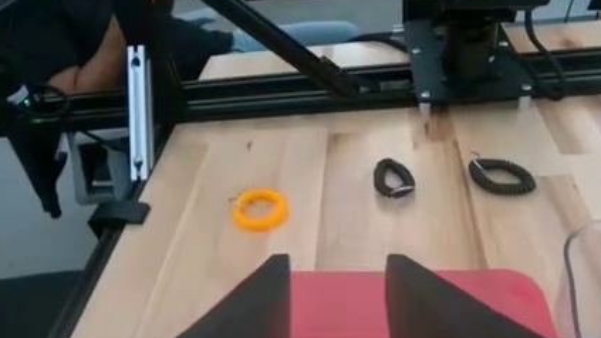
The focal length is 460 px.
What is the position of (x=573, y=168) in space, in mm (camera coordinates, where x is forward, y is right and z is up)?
(429, 255, 0)

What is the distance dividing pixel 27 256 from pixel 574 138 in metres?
1.674

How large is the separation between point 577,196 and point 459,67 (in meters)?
0.192

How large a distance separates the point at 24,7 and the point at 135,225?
0.394 m

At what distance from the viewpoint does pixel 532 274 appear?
0.348 metres

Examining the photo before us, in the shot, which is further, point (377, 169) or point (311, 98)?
point (311, 98)

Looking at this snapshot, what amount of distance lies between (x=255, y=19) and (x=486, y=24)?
0.795 ft

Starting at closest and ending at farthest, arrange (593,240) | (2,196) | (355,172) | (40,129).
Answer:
(593,240), (355,172), (40,129), (2,196)

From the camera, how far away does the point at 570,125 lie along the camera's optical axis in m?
0.477

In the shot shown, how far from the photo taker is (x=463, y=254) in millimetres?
371

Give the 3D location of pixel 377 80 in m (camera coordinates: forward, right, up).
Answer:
(0.577, 0.095, 0.109)

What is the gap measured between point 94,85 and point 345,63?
72.2 centimetres

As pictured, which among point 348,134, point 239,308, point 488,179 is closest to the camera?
point 239,308

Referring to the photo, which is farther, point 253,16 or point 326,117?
point 326,117

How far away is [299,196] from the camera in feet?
1.490

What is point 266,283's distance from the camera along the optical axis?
86mm

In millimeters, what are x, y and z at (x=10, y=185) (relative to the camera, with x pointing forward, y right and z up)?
(1908, -1218, -69)

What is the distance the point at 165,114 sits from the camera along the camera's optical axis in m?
0.577

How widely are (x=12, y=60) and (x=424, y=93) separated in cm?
52.0

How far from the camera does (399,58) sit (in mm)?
634

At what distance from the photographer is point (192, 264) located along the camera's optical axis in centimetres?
40.5

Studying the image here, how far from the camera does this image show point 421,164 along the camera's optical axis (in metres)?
0.466
